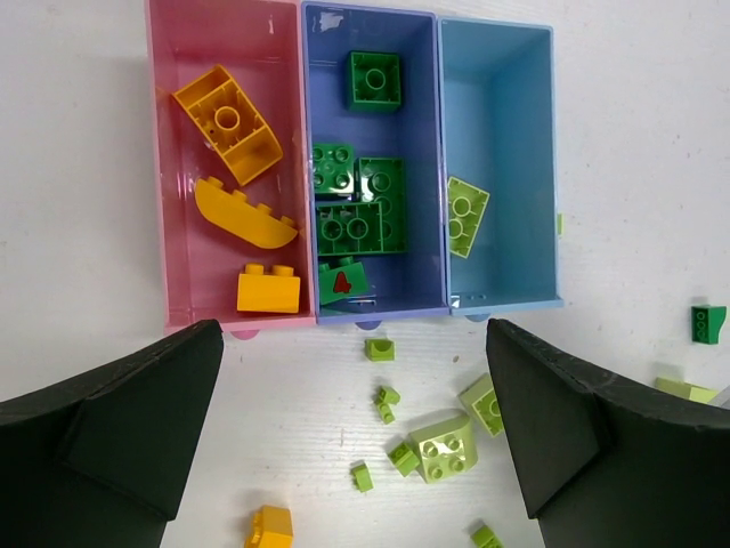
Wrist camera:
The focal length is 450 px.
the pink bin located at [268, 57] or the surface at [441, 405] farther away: The surface at [441, 405].
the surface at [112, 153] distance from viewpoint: 271 mm.
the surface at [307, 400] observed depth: 307 mm.
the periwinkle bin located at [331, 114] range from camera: 299 mm.
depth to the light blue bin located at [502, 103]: 313 mm.
